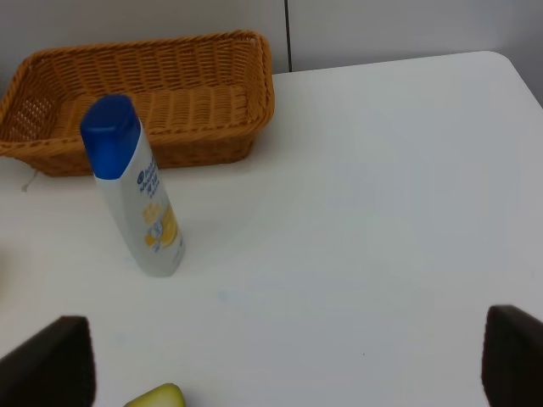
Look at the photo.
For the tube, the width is 45 mm.
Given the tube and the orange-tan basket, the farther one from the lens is the orange-tan basket.
